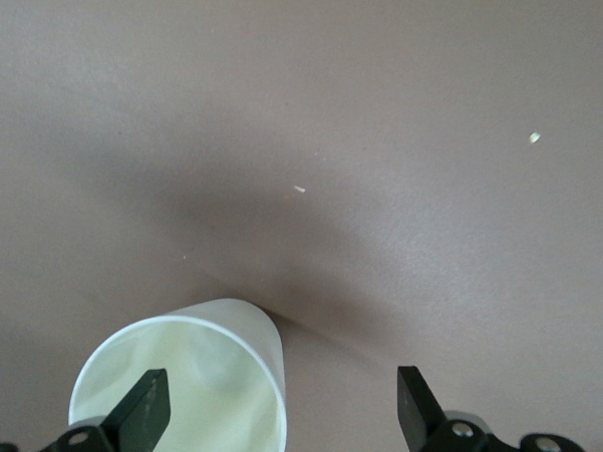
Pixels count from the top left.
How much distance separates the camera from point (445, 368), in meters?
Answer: About 0.20 m.
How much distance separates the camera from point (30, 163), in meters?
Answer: About 0.22 m.
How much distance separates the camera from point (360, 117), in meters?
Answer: About 0.21 m.
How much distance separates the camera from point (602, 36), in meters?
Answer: About 0.20 m.
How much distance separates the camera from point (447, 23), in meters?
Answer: About 0.20 m.
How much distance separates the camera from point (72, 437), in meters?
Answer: About 0.10 m.
